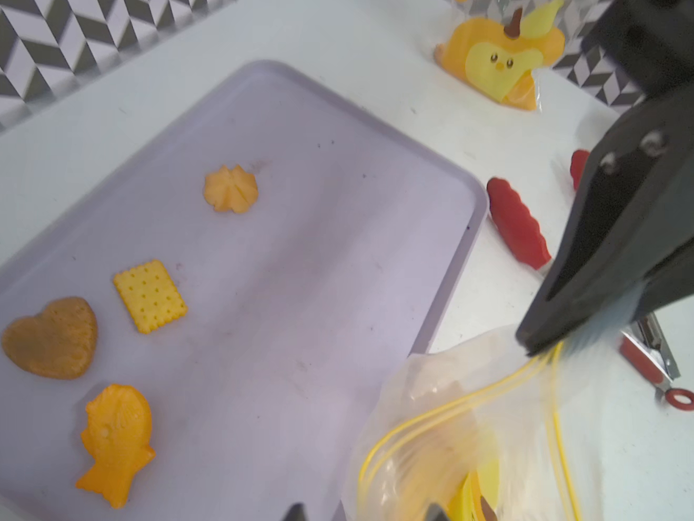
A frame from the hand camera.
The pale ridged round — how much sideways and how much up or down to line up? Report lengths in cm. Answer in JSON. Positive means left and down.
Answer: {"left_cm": 9.6, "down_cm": -3.5}
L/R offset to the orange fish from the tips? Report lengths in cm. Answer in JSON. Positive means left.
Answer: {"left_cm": 13.9}
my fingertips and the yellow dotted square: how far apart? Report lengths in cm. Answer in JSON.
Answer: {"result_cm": 22.6}
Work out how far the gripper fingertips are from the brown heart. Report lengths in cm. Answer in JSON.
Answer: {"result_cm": 24.2}
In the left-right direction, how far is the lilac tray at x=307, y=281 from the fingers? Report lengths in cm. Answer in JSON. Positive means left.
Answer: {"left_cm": 2.7}
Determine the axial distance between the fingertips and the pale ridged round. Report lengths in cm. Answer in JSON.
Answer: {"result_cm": 25.7}
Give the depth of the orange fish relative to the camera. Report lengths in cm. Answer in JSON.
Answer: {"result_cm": 21.7}
